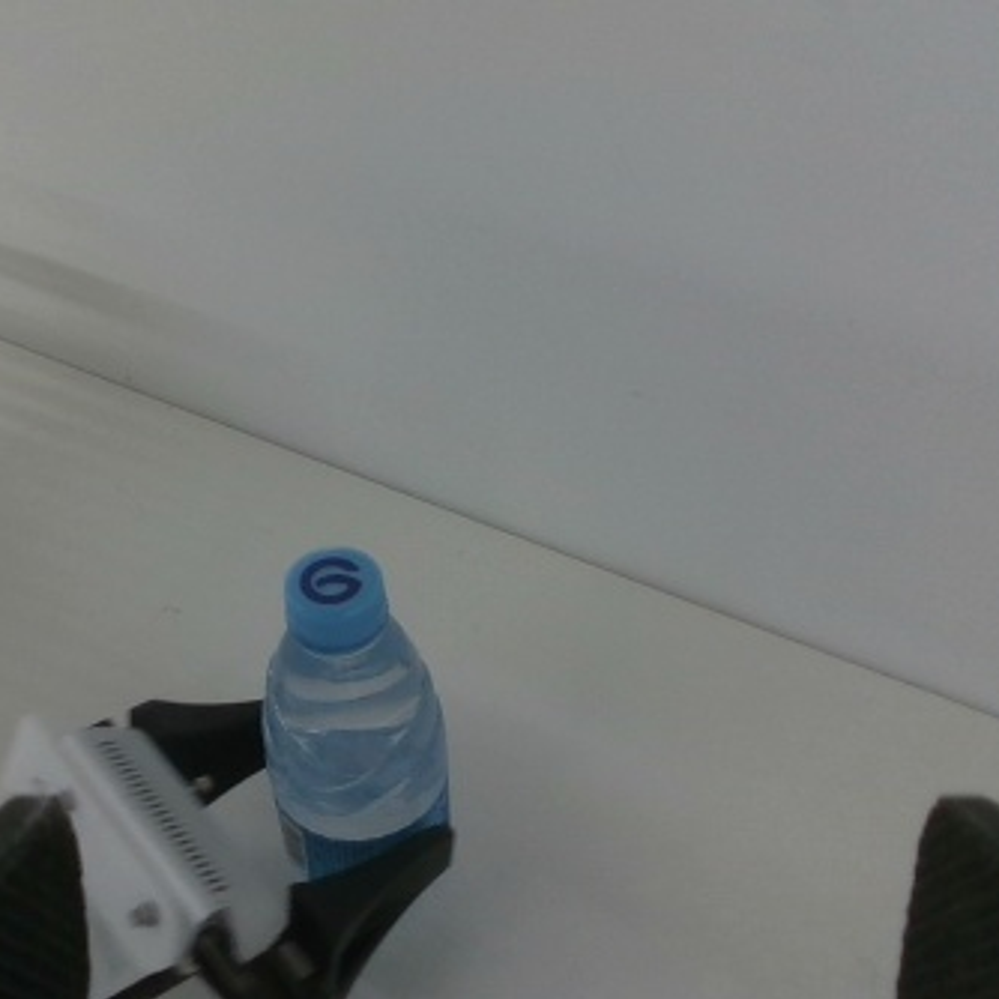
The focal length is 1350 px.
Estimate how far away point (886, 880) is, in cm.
53.0
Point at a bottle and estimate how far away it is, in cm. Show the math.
Pixel: (351, 707)
Edge pixels: (263, 727), (432, 687)
Apparent size = √((432 - 263)² + (727 - 687)²) = 174 px
Real size ≈ 5.7 cm
Distance = focal length × real size / apparent size = 1350 × 5.7 / 174 = 44.2 cm
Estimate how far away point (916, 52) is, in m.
0.399
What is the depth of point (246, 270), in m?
0.625
